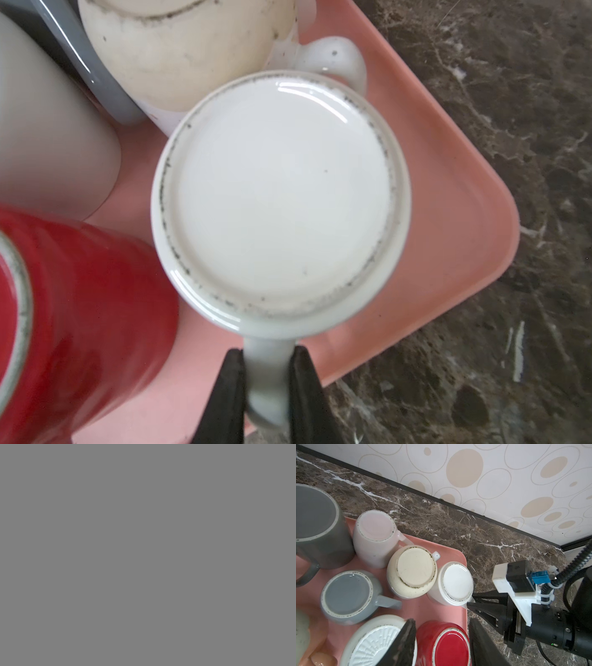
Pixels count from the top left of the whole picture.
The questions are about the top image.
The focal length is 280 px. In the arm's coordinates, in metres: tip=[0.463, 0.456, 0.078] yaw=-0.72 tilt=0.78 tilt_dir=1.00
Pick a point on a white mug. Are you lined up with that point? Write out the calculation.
White mug: at (279, 196)
Where the gripper would land if lowered straight down: (280, 337)
Offset right in the picture: about 0.008 m
Offset up in the picture: about 0.046 m
Picture right, in the arm's axes = (cos(yaw), sin(yaw)) = (cos(-0.72), sin(-0.72)) = (0.752, -0.659)
Picture up, in the arm's axes = (-sin(yaw), cos(yaw)) = (0.659, 0.752)
Move = offset right * picture right + offset up * picture up = 0.008 * (0.752, -0.659) + 0.046 * (0.659, 0.752) = (0.036, 0.029) m
New position = tip + move = (0.463, 0.456) + (0.036, 0.029) = (0.499, 0.485) m
Length of the move = sqrt(0.036^2 + 0.029^2) = 0.046 m
Lined up (within 0.02 m)? 0.046 >= 0.02, so no
